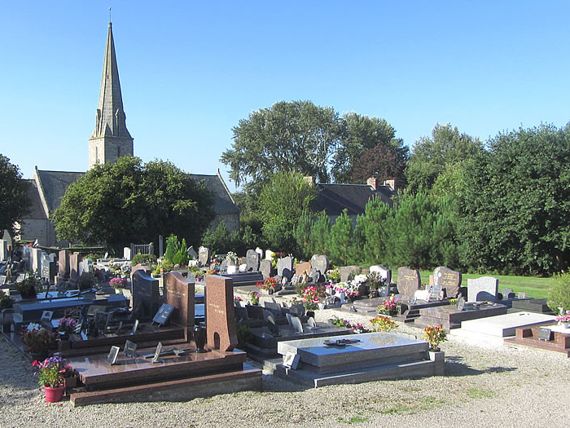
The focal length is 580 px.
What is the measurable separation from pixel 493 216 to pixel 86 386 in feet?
75.0

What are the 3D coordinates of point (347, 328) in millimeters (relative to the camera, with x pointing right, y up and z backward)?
(1195, -2216, -11315)

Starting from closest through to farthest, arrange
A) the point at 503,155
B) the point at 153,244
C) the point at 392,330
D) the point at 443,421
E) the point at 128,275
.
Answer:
the point at 443,421 → the point at 392,330 → the point at 128,275 → the point at 503,155 → the point at 153,244

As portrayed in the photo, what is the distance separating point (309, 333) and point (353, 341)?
129 cm

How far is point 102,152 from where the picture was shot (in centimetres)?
5941

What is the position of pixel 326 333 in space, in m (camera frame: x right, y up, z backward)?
(0.75, -2.21, -10.81)

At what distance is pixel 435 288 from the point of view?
15.7 metres

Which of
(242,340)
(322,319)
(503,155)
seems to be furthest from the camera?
(503,155)

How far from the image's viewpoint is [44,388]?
7692 millimetres

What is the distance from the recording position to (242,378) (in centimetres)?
813

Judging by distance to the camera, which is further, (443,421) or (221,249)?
(221,249)

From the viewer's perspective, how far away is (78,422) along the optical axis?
657 cm

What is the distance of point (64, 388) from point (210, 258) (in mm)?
21567

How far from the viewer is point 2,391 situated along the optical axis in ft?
25.2

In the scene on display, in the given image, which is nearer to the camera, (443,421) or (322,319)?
(443,421)

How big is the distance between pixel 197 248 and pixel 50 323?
25383mm

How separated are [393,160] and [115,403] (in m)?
58.7

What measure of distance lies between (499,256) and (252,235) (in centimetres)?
1662

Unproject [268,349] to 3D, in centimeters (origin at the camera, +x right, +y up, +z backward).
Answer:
(-29, -230, -988)

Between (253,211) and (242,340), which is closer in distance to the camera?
(242,340)

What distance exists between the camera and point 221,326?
8638 millimetres

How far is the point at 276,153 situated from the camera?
64689mm

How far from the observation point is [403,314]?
14631 mm
